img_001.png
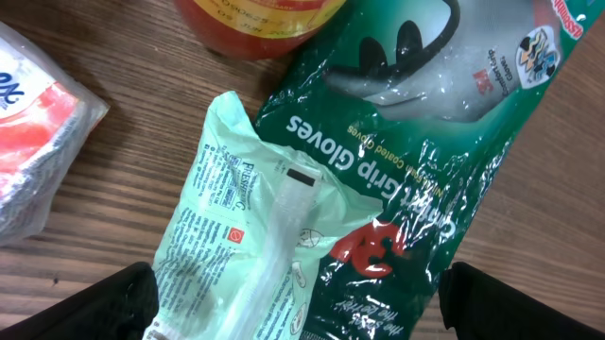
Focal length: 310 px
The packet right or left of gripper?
right
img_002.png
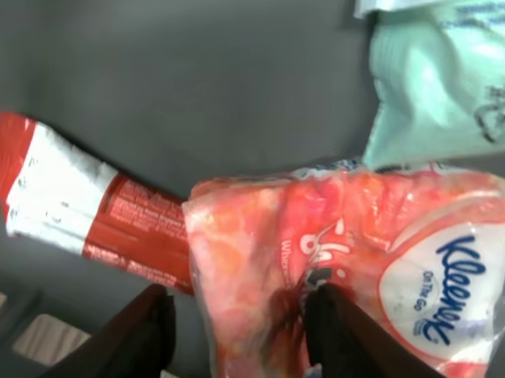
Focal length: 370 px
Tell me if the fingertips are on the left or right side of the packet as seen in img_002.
left
